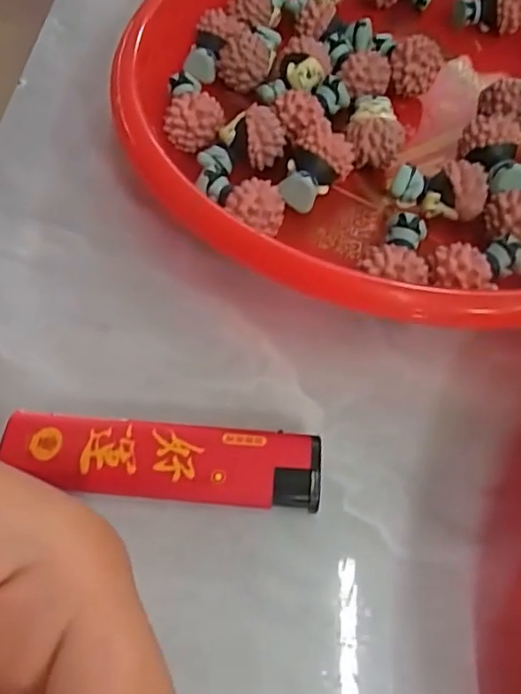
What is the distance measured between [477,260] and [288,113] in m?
0.08

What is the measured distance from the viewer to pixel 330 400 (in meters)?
0.16

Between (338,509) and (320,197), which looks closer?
(338,509)

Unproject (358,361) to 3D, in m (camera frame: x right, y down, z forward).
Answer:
(0.028, 0.004, 0.170)

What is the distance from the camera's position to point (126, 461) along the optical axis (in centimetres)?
14.3

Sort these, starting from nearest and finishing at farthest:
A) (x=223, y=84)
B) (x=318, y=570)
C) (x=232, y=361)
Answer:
1. (x=318, y=570)
2. (x=232, y=361)
3. (x=223, y=84)

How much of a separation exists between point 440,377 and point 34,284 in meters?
0.12

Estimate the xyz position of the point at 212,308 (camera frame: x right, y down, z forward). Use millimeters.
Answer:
(-14, -11, 177)

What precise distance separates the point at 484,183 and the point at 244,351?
0.09 metres

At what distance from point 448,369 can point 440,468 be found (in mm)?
29

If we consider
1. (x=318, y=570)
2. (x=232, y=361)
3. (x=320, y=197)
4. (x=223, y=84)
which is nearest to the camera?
(x=318, y=570)

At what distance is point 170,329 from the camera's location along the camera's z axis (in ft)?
0.57

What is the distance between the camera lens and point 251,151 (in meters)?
0.19

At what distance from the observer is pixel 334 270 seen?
0.484ft

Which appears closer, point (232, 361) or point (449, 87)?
point (232, 361)

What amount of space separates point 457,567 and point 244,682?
5.6cm

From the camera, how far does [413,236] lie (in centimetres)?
17.0

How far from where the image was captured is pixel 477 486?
153 millimetres

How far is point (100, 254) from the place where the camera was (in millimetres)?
187

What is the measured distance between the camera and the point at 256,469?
0.14 meters

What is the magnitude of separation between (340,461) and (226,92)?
5.72 inches

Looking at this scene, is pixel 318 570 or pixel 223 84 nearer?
pixel 318 570

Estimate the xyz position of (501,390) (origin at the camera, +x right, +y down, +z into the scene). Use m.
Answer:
(0.068, 0.012, 0.166)
